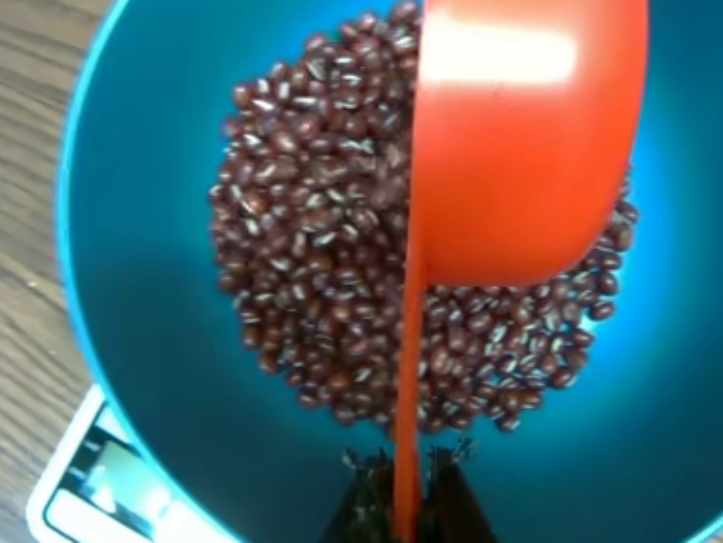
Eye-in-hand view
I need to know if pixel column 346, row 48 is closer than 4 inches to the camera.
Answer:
No
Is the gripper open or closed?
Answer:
Closed on a handle
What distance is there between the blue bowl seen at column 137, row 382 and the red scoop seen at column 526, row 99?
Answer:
About 3.8 inches apart.
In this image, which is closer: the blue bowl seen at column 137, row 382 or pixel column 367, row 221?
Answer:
The blue bowl seen at column 137, row 382, it seems.
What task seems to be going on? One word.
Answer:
Scooping
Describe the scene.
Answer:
A dark gripper holds an orange-red scoop by its handle over a blue bowl containing small reddish-brown beans. Part of a white device with a small display shows at the lower left, beside the bowl. Everything sits on a wood-grain surface.
